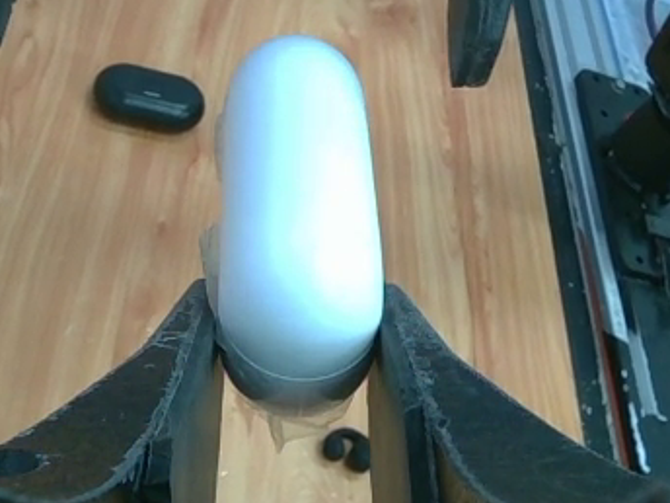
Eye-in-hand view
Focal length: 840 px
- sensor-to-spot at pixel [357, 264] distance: 0.12 meters
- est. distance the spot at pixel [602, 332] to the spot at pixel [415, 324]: 0.47 meters
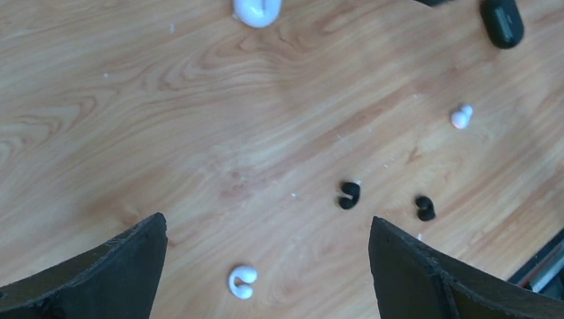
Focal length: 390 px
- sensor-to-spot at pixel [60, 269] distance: 0.09 meters
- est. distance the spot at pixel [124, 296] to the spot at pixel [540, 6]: 0.59 meters
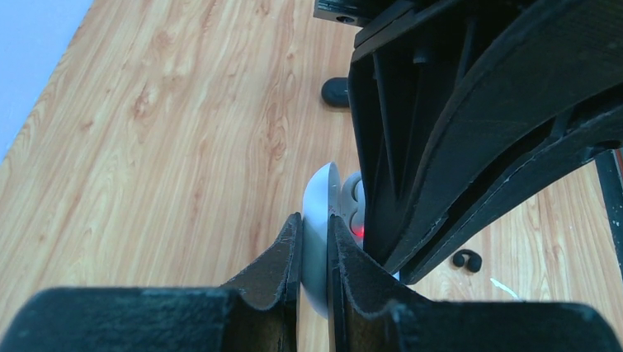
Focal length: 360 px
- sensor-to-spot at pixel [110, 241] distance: 0.39 meters
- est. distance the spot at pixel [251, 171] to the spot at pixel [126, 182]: 0.15 meters
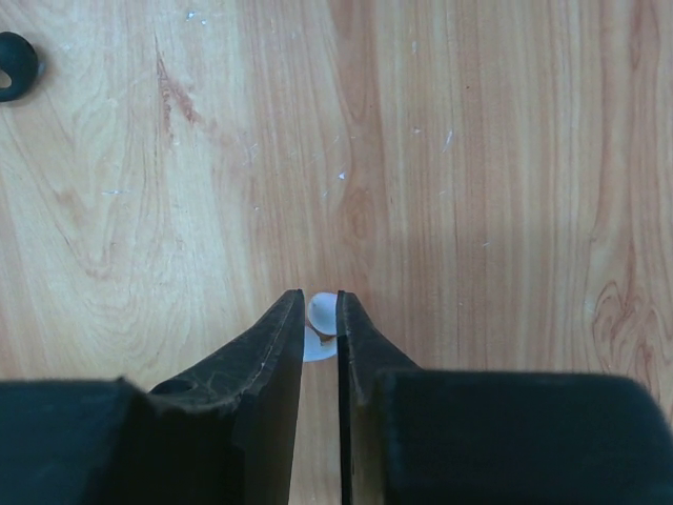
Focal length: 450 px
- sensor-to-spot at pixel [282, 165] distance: 0.16 meters
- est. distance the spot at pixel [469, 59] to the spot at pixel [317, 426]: 0.15 meters
